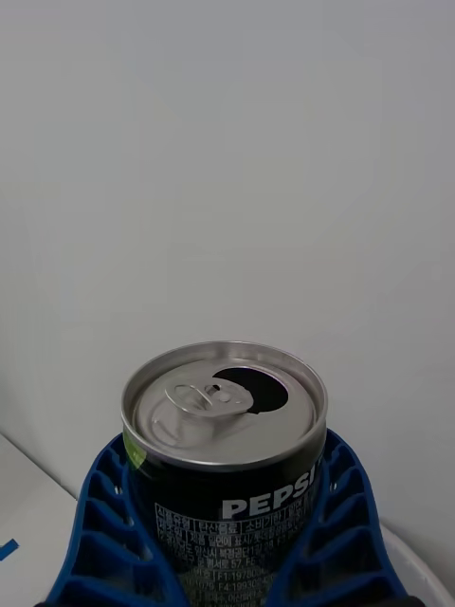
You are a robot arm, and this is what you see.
### Which is closer to where the photo was taken from, the spot at (198, 199) or the spot at (59, 311)?
the spot at (198, 199)

### From the camera, how far is the spot at (427, 341)?
approximately 171 millimeters

### Taking depth into account, what's the distance between the spot at (205, 66) and the spot at (214, 231)?
approximately 87 millimeters

### What's farther from the viewpoint: the spot at (426, 305) or the spot at (205, 66)?
the spot at (205, 66)

### Estimate the camera's range to the spot at (440, 490).
approximately 186 millimeters

### Range to the spot at (214, 231)?
approximately 223 millimeters

